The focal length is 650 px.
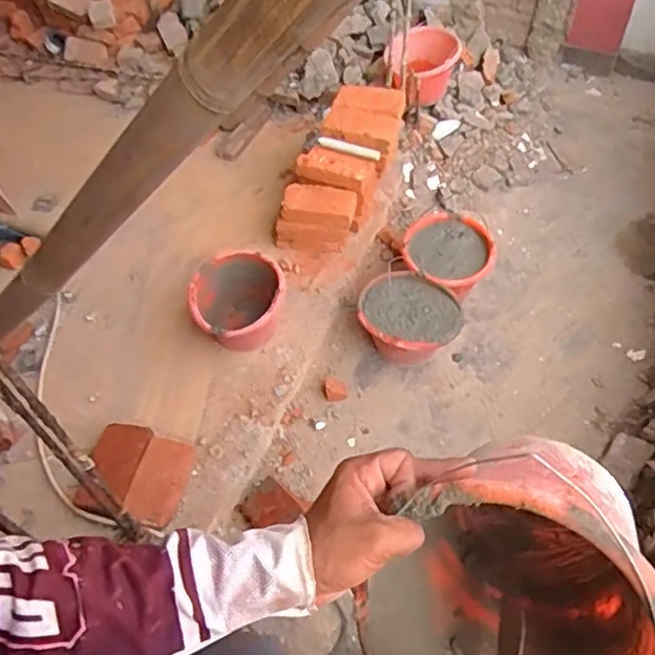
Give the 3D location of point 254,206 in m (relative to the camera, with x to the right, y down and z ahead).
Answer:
(-0.234, -0.389, 2.079)

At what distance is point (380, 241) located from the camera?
2.040 m

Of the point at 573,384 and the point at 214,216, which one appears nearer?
the point at 573,384

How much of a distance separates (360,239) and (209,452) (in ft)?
2.620

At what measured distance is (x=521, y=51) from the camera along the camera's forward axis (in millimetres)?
2632

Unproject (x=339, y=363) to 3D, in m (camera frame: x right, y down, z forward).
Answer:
(0.033, 0.100, 1.782)

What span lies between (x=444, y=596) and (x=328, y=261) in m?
1.410

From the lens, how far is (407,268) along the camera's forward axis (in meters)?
1.763

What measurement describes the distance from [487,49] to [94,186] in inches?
89.48

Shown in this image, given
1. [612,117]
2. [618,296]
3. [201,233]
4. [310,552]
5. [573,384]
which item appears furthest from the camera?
[612,117]

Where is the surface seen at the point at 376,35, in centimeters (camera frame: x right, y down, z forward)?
(19.0, -113.8, 252.1)

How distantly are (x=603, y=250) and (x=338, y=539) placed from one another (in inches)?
71.81

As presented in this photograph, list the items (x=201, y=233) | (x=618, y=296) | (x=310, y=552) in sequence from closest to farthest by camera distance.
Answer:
(x=310, y=552) → (x=618, y=296) → (x=201, y=233)

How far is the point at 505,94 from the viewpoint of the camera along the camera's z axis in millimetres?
2446

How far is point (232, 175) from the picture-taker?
84.93 inches

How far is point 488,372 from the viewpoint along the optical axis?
1.769 meters

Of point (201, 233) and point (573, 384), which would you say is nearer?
point (573, 384)

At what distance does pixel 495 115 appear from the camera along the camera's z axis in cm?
236.3

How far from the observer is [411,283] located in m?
1.715

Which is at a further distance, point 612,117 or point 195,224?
point 612,117

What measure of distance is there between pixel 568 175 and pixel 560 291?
522 millimetres

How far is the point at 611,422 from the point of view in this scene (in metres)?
1.629

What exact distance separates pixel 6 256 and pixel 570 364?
1.691 meters
